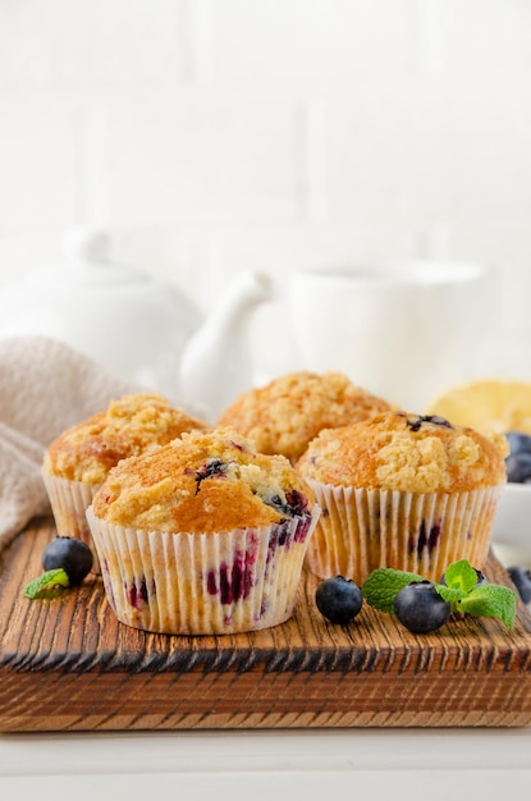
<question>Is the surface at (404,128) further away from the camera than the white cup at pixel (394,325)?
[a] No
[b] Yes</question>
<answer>b</answer>
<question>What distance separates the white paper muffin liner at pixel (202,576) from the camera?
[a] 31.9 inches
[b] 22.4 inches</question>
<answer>b</answer>
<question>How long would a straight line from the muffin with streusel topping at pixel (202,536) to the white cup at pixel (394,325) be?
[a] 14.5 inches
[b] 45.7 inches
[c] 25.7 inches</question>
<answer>a</answer>
